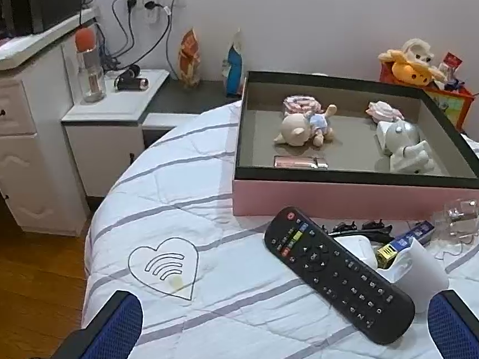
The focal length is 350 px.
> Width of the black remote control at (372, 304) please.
4.2 cm.
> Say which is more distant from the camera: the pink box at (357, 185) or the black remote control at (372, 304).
The pink box.
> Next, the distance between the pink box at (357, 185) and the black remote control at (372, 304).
11.7 cm.
